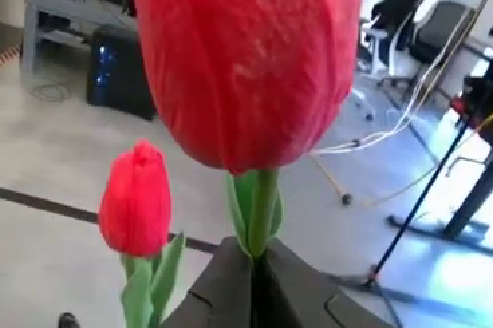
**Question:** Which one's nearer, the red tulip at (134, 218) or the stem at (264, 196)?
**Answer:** the stem

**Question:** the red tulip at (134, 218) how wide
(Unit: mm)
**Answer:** approximately 28 millimetres

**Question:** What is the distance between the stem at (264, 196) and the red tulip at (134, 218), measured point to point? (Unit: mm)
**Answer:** approximately 102 millimetres

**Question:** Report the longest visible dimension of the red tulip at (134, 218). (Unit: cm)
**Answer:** approximately 5.0 centimetres

